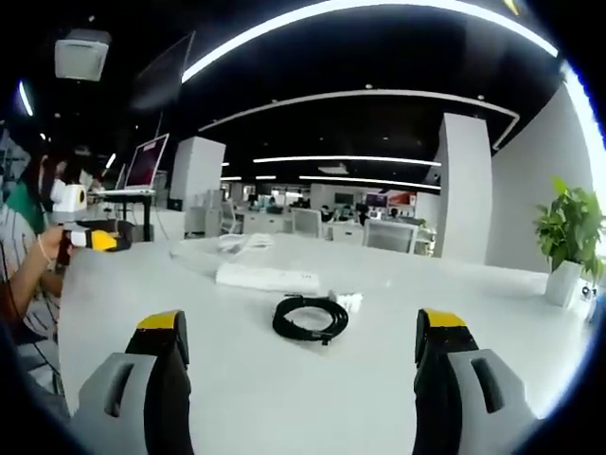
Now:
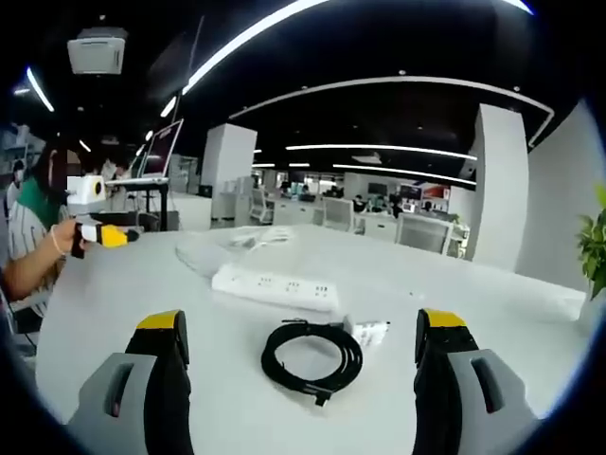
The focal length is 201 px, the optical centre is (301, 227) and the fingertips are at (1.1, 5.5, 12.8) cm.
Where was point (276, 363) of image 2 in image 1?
[286, 321]
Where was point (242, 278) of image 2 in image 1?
[241, 272]
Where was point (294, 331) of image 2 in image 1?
[294, 303]
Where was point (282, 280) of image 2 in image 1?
[274, 272]
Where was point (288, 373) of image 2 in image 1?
[296, 326]
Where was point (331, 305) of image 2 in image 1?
[314, 290]
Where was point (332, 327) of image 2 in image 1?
[321, 299]
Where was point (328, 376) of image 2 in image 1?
[325, 328]
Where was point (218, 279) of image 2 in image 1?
[220, 273]
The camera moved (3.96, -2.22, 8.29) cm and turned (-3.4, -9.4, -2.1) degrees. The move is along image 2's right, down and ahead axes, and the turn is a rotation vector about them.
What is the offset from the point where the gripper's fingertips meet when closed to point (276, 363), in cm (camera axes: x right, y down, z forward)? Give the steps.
Match in image 1: (286, 321)
Lens distortion: too large to triangulate
Depth ≈ 15.5 cm
Right of the camera ≈ -2.3 cm
Down from the camera ≈ 12.7 cm
From the fingertips = (right, down, depth) − fingertips = (-2.3, 12.7, 15.5) − (1.1, 5.5, 12.8) = (-3.4, 7.2, 2.7) cm
Between the fingers? no
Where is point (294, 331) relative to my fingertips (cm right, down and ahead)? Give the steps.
Match in image 1: (294, 303)
Lens distortion: too large to triangulate
Depth ≈ 20.8 cm
Right of the camera ≈ -0.8 cm
Down from the camera ≈ 11.9 cm
From the fingertips = (right, down, depth) − fingertips = (-0.8, 11.9, 20.8) − (1.1, 5.5, 12.8) = (-1.9, 6.4, 8.0) cm
Between the fingers? no
